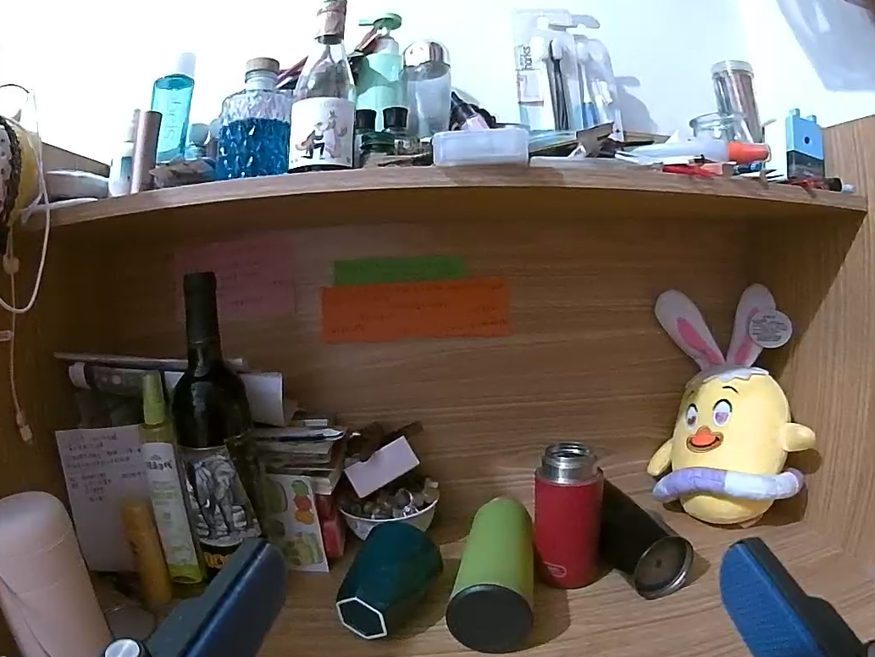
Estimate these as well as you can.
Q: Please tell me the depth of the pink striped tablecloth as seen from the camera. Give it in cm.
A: No pink striped tablecloth in view
Q: Locate the red cup with one point.
A: x=569, y=517
Q: Is a wine bottle in the frame? True or false?
A: True
Q: Find the yellow plush chick. Give the pixel, then the depth in cm.
A: x=728, y=449, 50.8 cm
Q: Locate a shelf and estimate the distance from the camera (cm).
A: x=453, y=186, 34.1 cm
